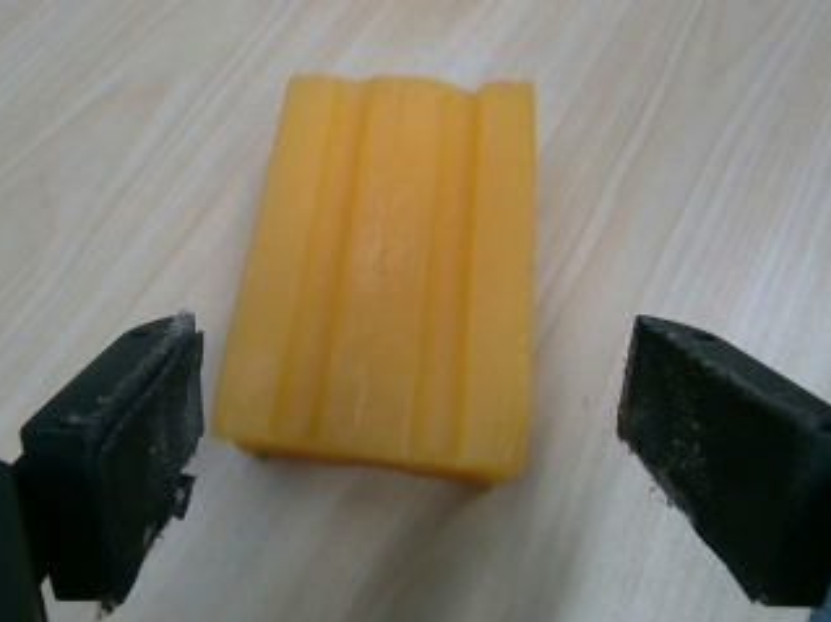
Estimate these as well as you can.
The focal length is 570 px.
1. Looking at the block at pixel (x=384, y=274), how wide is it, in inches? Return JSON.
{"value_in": 2.7}
